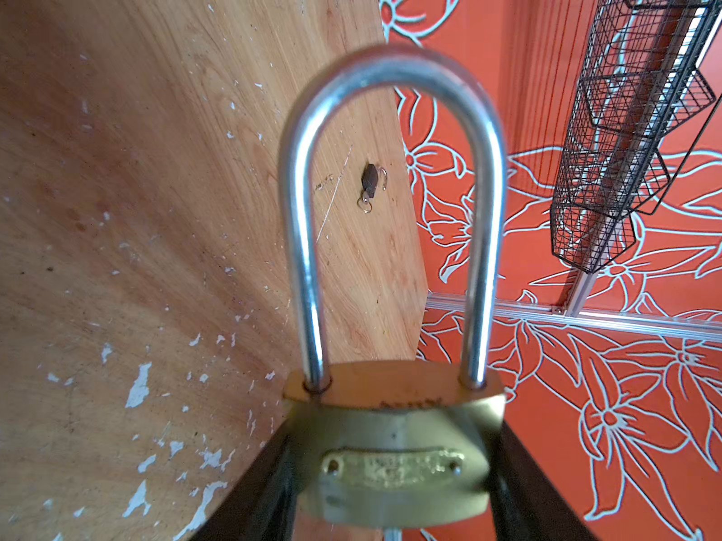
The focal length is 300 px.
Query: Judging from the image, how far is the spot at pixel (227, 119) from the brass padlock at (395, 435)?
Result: 8in
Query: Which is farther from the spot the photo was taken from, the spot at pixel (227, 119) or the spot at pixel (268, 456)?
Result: the spot at pixel (227, 119)
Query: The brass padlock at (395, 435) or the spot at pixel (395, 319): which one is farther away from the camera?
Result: the spot at pixel (395, 319)
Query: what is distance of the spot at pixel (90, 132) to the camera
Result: 5in
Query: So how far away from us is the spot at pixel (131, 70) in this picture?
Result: 6in
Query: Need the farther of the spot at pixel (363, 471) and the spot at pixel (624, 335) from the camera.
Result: the spot at pixel (624, 335)
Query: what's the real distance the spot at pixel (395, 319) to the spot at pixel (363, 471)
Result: 20in
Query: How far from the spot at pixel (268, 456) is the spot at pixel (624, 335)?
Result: 38in
